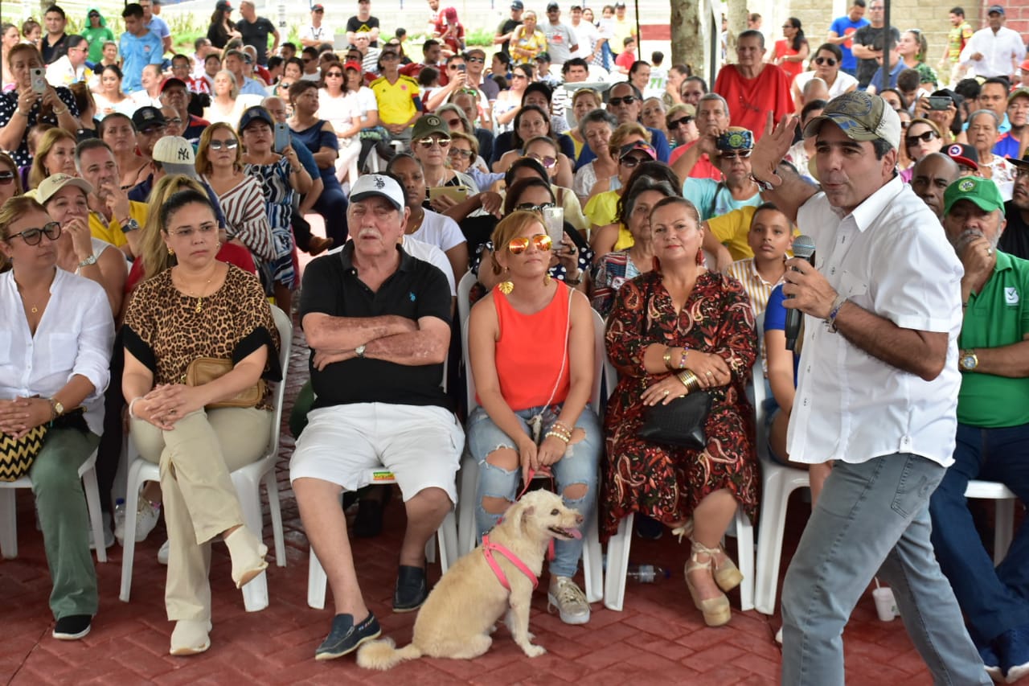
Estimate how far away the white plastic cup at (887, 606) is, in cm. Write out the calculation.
Endpoints: (879, 586), (890, 621)
Actual span ≈ 13.1 cm
Span in pixels = sqrt((890 - 879)^2 + (621 - 586)^2) = 37 px
Focal length ≈ 1150 px
Distance from the camera = focal length * actual span / span in pixels = 1150 * 13.1 / 37 = 407.2 cm
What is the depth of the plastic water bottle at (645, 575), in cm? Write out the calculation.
Endpoints: (626, 573), (668, 573)
Actual span ≈ 16.5 cm
Span in pixels = 668 - 626 = 42 px
Distance from the camera = focal length * actual span / span in pixels = 1150 * 16.5 / 42 = 451.8 cm
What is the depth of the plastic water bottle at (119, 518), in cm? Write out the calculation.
Endpoints: (121, 498), (118, 543)
Actual span ≈ 19.2 cm
Span in pixels = sqrt((121 - 118)^2 + (543 - 498)^2) = 45 px
Distance from the camera = focal length * actual span / span in pixels = 1150 * 19.2 / 45 = 490.7 cm
